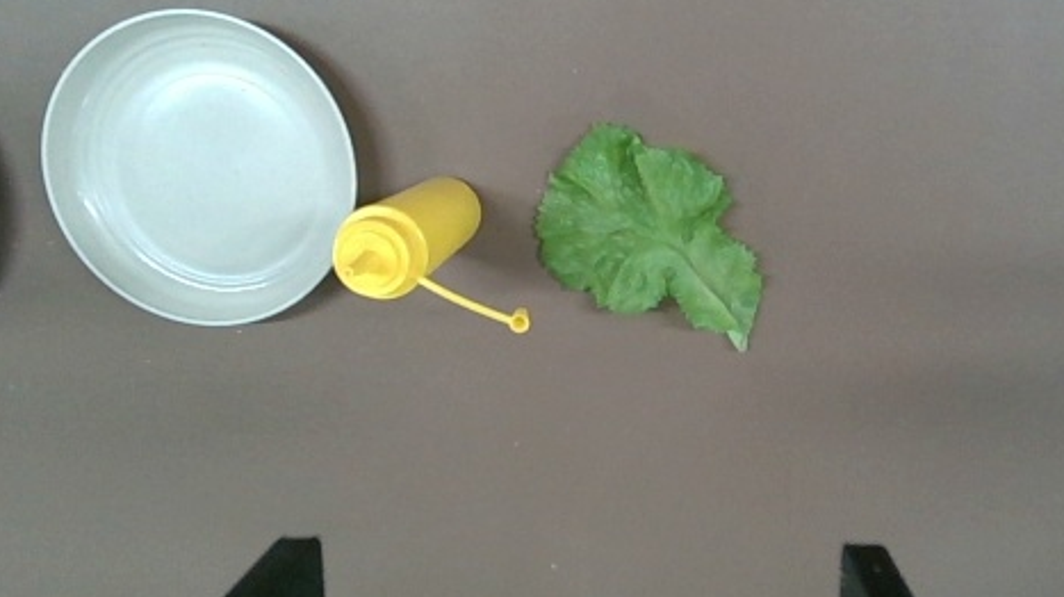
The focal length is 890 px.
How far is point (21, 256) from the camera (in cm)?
58.6
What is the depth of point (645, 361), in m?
0.59
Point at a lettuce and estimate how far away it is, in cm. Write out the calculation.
Pixel: (648, 229)
Endpoints: (542, 194), (758, 266)
Apparent span = sqrt((758 - 542)^2 + (266 - 194)^2) = 228 px
Actual span ≈ 14.6 cm
Depth = focal length * actual span / apparent span = 890 * 14.6 / 228 = 57.0 cm
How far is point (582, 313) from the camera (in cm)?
58.8
